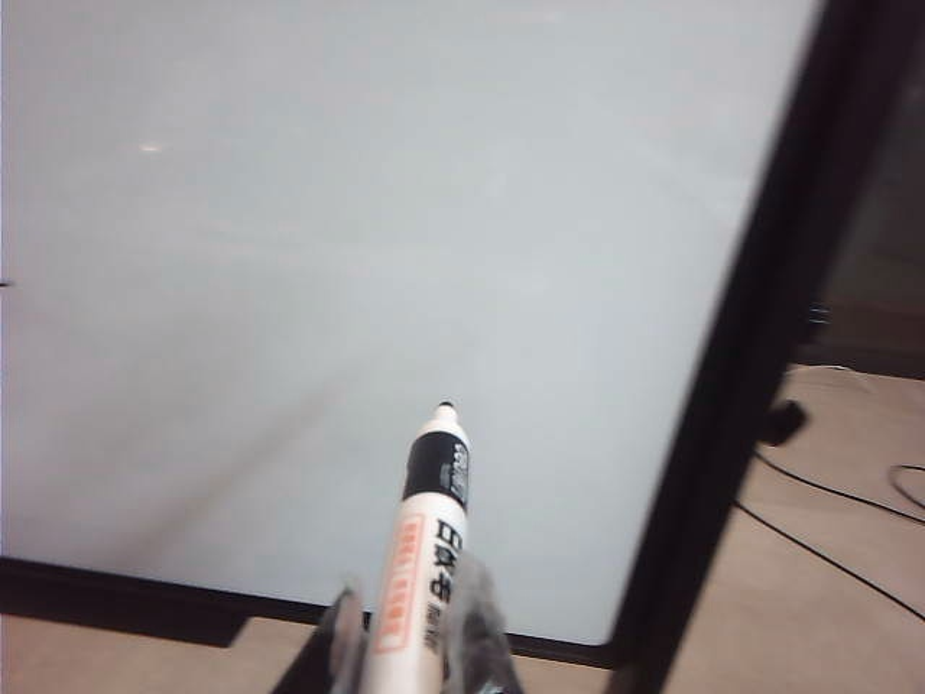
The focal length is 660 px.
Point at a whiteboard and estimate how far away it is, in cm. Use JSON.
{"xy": [362, 217], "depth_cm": 29.5}
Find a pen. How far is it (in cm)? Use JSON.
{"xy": [427, 542], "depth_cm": 10.1}
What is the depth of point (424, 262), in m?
0.301
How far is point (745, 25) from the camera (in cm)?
25.0
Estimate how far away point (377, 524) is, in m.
0.362
